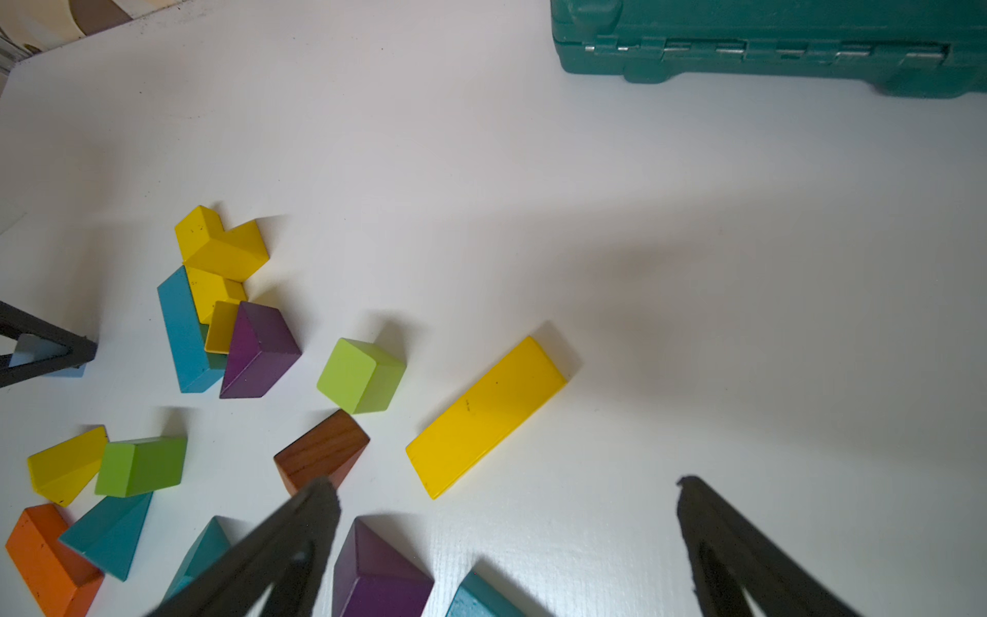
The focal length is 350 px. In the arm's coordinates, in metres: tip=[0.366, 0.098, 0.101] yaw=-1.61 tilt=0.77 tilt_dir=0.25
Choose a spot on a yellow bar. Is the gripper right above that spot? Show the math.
Yellow bar: at (487, 417)
Where the gripper would land: (549, 453)
Offset right in the image ≈ -0.030 m
Offset up in the image ≈ 0.017 m
Image right, in the arm's axes = (cos(yaw), sin(yaw)) = (cos(-1.61), sin(-1.61)) = (-0.039, -0.999)
Image up, in the arm's axes = (-sin(yaw), cos(yaw)) = (0.999, -0.039)
Move = offset right × image right + offset up × image up = -0.030 × (-0.039, -0.999) + 0.017 × (0.999, -0.039) = (0.018, 0.029) m
Goal = tip + move = (0.366, 0.098) + (0.018, 0.029) = (0.384, 0.127) m
Length of the move = √(0.018² + 0.029²) = 0.034 m
Lined up (within 0.02 m)? 0.034 ≥ 0.02, so no
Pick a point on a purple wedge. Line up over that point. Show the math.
Purple wedge: at (378, 576)
Where the gripper would land: (549, 453)
Offset right in the image ≈ -0.082 m
Offset up in the image ≈ -0.053 m
Image right, in the arm's axes = (cos(yaw), sin(yaw)) = (cos(-1.61), sin(-1.61)) = (-0.039, -0.999)
Image up, in the arm's axes = (-sin(yaw), cos(yaw)) = (0.999, -0.039)
Move = offset right × image right + offset up × image up = -0.082 × (-0.039, -0.999) + (-0.053) × (0.999, -0.039) = (-0.050, 0.084) m
Goal = tip + move = (0.366, 0.098) + (-0.050, 0.084) = (0.316, 0.182) m
Length of the move = √((-0.050)² + 0.084²) = 0.098 m
Lined up already (within 0.02 m)? 0.098 ≥ 0.02, so no
